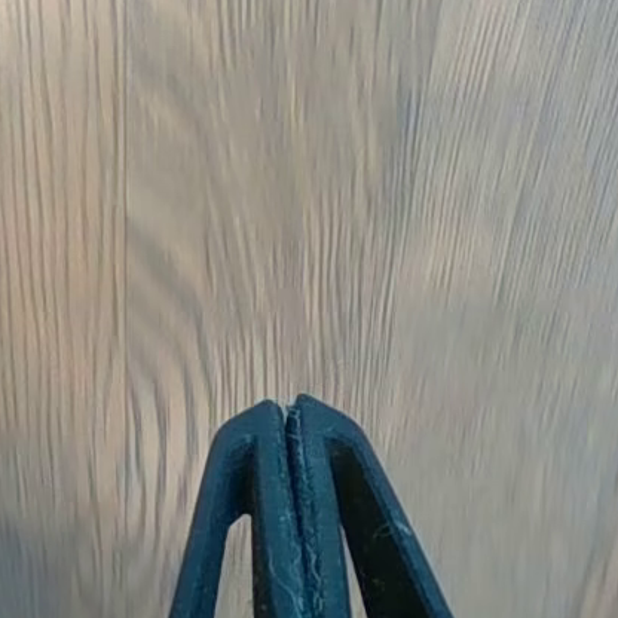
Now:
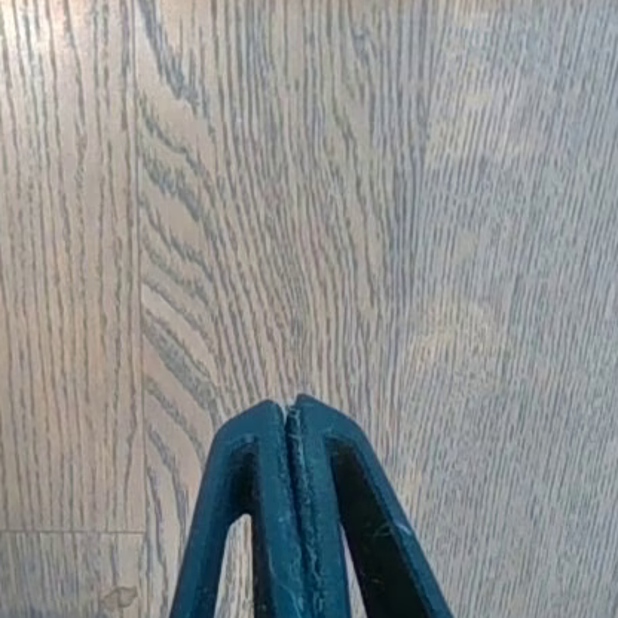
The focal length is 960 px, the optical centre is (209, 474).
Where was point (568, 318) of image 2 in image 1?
[571, 239]
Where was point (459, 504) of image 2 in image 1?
[447, 428]
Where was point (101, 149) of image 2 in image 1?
[88, 41]
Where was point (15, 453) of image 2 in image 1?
out of view
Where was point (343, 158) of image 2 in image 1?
[346, 57]
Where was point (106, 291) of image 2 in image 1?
[89, 194]
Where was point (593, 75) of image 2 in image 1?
out of view
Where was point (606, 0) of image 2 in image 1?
out of view
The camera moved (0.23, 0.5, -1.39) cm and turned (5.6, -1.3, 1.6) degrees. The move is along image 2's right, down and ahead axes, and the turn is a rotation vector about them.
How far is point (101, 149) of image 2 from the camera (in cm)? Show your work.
In image 1: (88, 41)
Lens distortion: small
Corrected for the turn = (88, 41) rotated by (-5.6, 1.3, -1.6) degrees = (104, 153)
Parallax in y = 153 - 149 = 4 px, too small to triangulate
Estimated depth ≈ 42.1 cm
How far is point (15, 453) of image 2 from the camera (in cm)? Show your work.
In image 1: out of view, so can't triangulate
Estimated depth ≈ 48.2 cm
